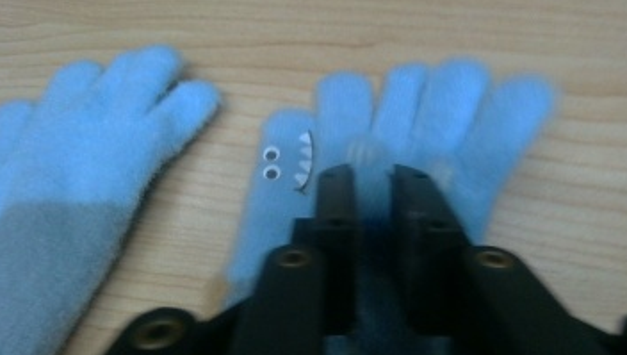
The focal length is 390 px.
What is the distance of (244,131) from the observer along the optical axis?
0.466 ft

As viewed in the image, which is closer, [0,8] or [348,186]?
[348,186]

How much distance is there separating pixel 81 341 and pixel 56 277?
0.026m

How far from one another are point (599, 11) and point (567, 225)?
101mm

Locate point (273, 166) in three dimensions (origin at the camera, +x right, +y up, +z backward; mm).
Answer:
(-11, 3, -110)

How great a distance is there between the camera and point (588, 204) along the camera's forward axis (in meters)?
0.114

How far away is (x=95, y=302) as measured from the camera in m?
0.117

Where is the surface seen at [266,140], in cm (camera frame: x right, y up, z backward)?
(-1.6, 1.3, -13.1)

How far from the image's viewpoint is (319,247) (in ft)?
0.239

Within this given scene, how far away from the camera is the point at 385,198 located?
98mm

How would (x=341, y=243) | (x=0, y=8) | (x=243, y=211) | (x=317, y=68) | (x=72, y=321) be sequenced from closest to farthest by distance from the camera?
1. (x=341, y=243)
2. (x=72, y=321)
3. (x=243, y=211)
4. (x=317, y=68)
5. (x=0, y=8)

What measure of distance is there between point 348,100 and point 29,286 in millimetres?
93

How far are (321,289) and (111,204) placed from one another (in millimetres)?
66

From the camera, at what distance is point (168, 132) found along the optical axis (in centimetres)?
12.1

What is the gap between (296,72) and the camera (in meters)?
0.153

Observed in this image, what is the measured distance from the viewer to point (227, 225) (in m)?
0.124

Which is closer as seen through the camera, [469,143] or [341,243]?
[341,243]

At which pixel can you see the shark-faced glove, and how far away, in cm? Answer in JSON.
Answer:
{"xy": [437, 120], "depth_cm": 11.0}
